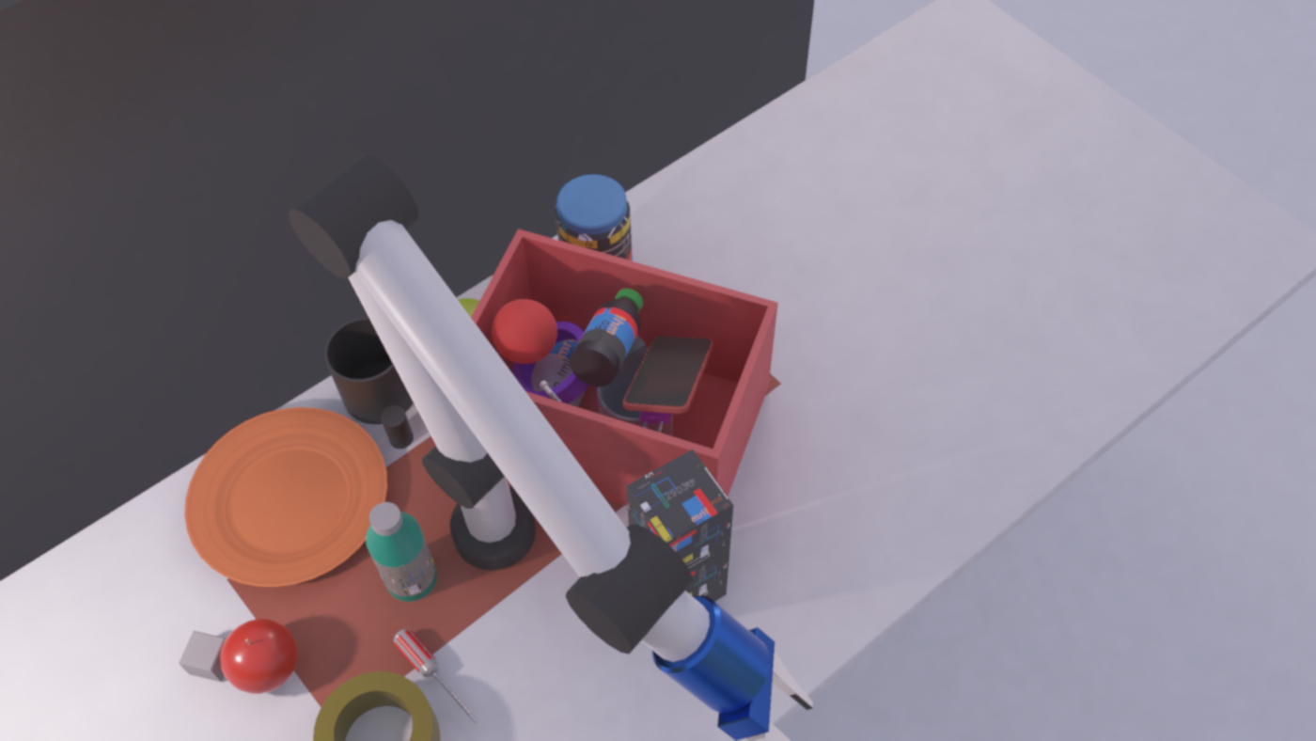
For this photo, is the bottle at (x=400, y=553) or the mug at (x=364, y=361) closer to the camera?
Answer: bottle
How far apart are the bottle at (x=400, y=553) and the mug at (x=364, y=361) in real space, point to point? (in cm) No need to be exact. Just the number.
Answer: 32
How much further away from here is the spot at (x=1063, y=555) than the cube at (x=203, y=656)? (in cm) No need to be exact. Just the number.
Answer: 104
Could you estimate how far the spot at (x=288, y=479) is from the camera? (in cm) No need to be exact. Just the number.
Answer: 143
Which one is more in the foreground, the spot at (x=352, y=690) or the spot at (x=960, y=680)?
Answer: spot at (x=352, y=690)
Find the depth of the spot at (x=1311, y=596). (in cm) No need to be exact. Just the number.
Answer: 228
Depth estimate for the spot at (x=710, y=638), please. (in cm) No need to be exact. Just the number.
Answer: 101
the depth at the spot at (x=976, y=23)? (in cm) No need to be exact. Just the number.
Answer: 182
